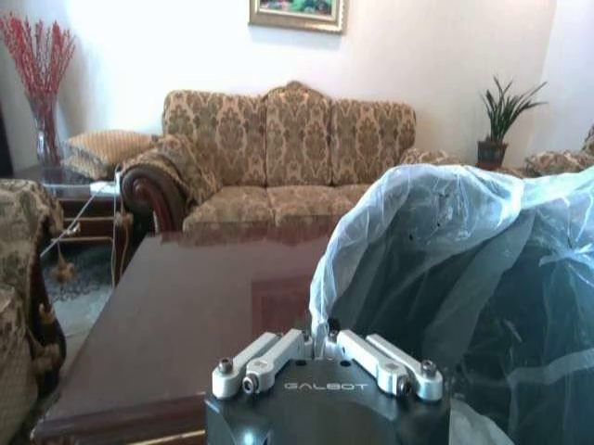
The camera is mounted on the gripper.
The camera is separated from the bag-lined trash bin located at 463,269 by 288 mm.
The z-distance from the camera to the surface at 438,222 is 273 mm.
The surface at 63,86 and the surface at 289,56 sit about 1732 mm from each other.
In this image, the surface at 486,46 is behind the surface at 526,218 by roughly 2638 mm.
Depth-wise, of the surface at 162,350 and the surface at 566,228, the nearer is the surface at 566,228.
